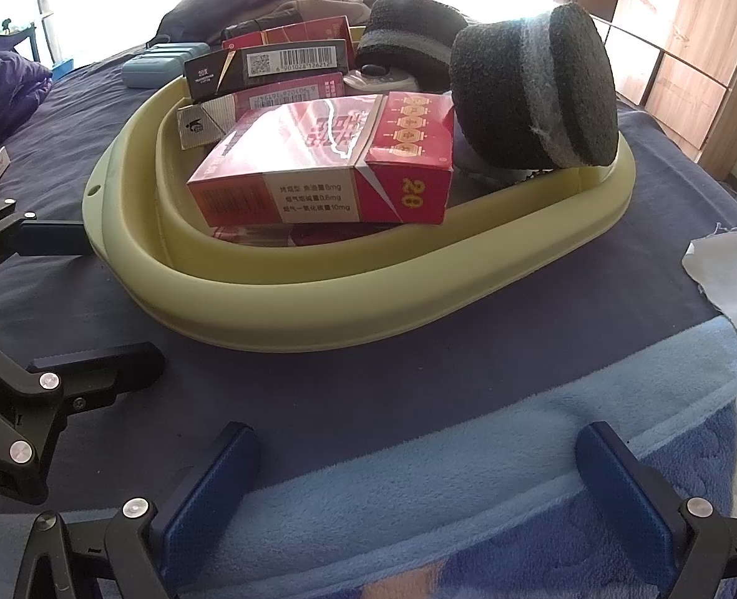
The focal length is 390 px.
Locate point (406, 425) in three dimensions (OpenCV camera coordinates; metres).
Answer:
(0.012, 0.040, 0.117)

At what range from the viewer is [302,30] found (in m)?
0.210

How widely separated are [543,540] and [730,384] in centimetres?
10.4

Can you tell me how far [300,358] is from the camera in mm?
135

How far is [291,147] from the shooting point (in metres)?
0.119

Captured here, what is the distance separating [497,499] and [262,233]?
0.115 m

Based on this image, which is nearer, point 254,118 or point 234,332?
point 234,332

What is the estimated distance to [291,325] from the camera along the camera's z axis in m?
0.090

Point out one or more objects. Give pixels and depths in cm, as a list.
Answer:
- fleece blanket (538, 576): 8.2 cm

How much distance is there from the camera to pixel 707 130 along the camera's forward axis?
1.014 meters

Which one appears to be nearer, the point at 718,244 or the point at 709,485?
the point at 709,485

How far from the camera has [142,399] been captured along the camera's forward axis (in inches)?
4.89

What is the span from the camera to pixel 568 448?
0.101 metres

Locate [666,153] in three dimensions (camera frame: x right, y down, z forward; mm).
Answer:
(222, -118, 215)

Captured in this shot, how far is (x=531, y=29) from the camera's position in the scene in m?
0.094

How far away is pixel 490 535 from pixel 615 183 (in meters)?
0.135

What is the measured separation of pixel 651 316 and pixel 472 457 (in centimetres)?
10.6

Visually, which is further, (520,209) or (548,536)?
(520,209)
